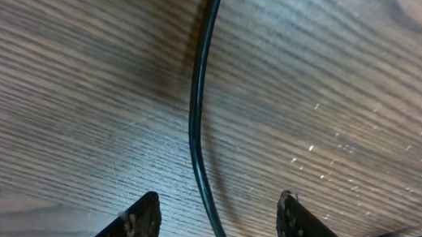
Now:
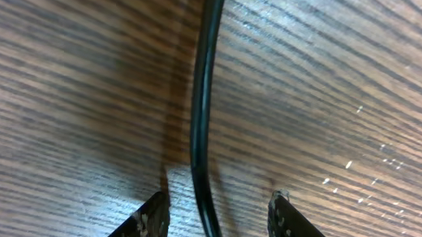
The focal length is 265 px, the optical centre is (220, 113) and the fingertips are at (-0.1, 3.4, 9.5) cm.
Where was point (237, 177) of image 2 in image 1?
[226, 154]
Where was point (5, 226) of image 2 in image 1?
[61, 184]
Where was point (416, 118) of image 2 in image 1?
[362, 114]
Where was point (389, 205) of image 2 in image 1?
[346, 182]
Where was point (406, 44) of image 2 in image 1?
[350, 59]
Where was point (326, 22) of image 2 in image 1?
[288, 43]
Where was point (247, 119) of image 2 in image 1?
[232, 111]
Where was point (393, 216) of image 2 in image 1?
[349, 190]
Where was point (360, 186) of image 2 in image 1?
[321, 165]
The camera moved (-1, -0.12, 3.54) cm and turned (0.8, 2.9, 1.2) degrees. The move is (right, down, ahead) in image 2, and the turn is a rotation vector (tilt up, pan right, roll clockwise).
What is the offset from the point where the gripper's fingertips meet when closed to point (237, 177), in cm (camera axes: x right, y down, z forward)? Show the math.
Match in image 1: (226, 154)
Lens distortion: small
With the camera's turn undone = (226, 154) rotated by (-0.8, -2.9, -1.2) degrees = (213, 158)
Disparity in x = 213 - 237 = -24 px
Pixels from centre = 213 - 220 = -7 px
Depth = (focal length × move right - pixels from centre × move ahead) / disparity = (265 × (-1) - (-7) × 3.54) / (-24) = (-265 - (-24.78)) / (-24) = -240.22 / (-24) = 10.0 cm
Right of the camera = (x - centre x) × depth / focal length = (237 - 220) × 10.0 / 265 = 0.6 cm
Down from the camera = (y - centre y) × depth / focal length = (177 - 113) × 10.0 / 265 = 2.4 cm
From the fingertips = (right, down, depth) - fingertips = (0.6, 2.4, 10.0) - (-0.1, 3.4, 9.5) = (0.7, -1.0, 0.5) cm
Would closing now pinch that exact spot? maybe
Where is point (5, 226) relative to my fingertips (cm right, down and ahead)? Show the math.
Match in image 1: (61, 184)
Lens distortion: small
With the camera's turn undone = (61, 184) rotated by (-0.8, -2.9, -1.2) degrees = (43, 194)
Disparity in x = 43 - 5 = 38 px
Pixels from centre = 43 - 220 = -177 px
Depth = (focal length × move right - pixels from centre × move ahead) / disparity = (265 × (-1) - (-177) × 3.54) / 38 = (-265 - (-626.58)) / 38 = 361.58 / 38 = 9.5 cm
Right of the camera ≈ -7.9 cm
Down from the camera ≈ 4.1 cm
From the fingertips = (right, down, depth) - fingertips = (-7.9, 4.1, 9.5) - (-0.1, 3.4, 9.5) = (-7.8, 0.7, 0.0) cm
Would closing now pinch that exact spot? no
